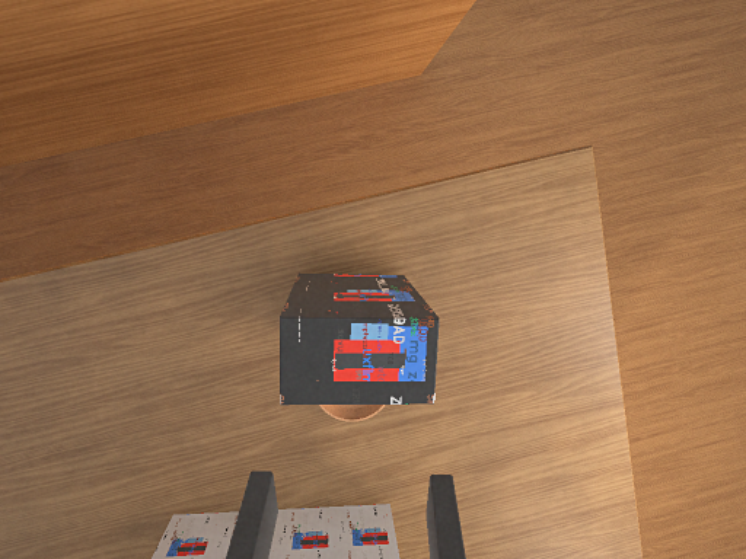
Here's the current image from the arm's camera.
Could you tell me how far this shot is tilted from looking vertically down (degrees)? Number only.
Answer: 12
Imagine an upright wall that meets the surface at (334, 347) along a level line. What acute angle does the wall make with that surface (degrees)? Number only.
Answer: 90
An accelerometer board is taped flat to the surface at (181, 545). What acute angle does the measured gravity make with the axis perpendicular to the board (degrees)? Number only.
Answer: 90
